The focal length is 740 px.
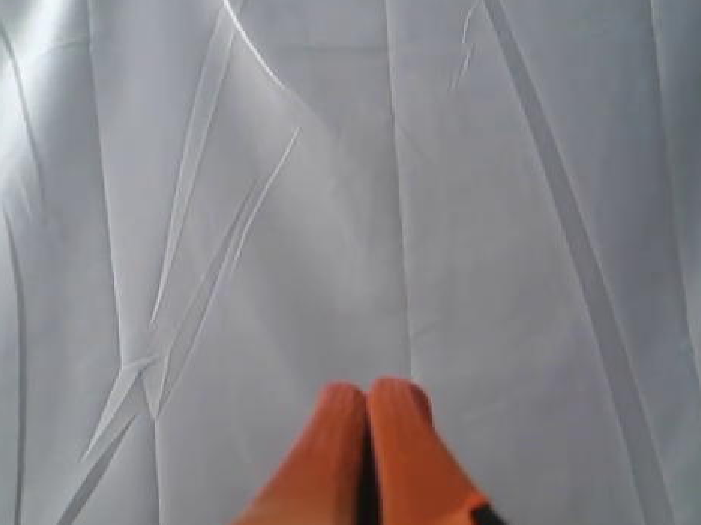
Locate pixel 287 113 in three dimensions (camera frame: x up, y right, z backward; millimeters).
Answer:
(143, -60, -706)

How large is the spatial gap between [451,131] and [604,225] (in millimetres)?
168

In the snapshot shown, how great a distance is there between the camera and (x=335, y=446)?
9.5 cm

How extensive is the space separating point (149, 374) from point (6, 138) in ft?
0.883

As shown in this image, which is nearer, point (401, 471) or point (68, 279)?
point (401, 471)

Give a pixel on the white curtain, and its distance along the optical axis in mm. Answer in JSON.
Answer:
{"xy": [347, 137], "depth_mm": 701}

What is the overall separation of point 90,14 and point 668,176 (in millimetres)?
574

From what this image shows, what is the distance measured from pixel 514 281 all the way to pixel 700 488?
0.251 meters

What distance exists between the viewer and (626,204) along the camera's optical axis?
68.1 cm

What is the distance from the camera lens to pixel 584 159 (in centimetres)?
68.2

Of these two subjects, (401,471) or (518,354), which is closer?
(401,471)

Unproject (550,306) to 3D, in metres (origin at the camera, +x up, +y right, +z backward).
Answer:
(-0.041, 0.186, -0.687)

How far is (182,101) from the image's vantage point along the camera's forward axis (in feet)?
2.359

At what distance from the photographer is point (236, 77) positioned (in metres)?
0.712

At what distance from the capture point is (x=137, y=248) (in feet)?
2.368

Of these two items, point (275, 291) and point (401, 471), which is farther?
point (275, 291)

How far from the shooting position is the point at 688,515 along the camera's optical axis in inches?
26.74

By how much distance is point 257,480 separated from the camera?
708 millimetres
